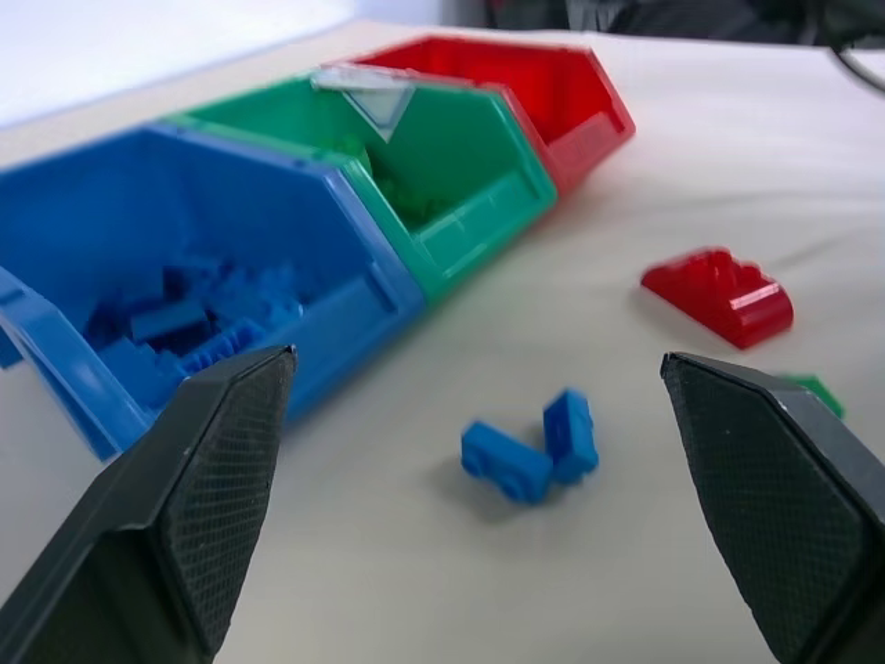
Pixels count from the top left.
- What would you say the width of the blue block at pixel <492, 457> is?
- Around 0.6 inches.
- Guess the length of the blue block at pixel <492, 457>.
- Around 1.3 inches.
- Depth-wise, the blue bin or the blue block at pixel <492, 457>: which comes first?
- The blue block.
- Based on this photo, what's the distance between the blue bin at pixel <168, 249> and the blue block at pixel <492, 457>?
- Around 8.2 inches.
